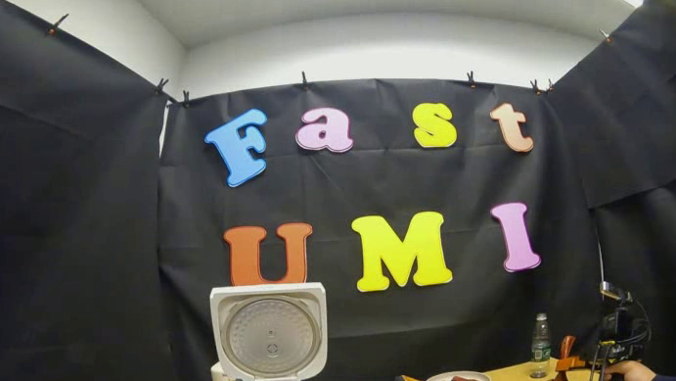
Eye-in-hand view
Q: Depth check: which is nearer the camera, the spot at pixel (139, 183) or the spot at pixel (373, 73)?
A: spot at pixel (139, 183)
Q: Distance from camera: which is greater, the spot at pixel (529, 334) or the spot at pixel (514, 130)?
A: spot at pixel (514, 130)
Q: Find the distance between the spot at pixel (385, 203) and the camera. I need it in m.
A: 1.165
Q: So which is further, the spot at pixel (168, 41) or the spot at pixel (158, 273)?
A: spot at pixel (168, 41)
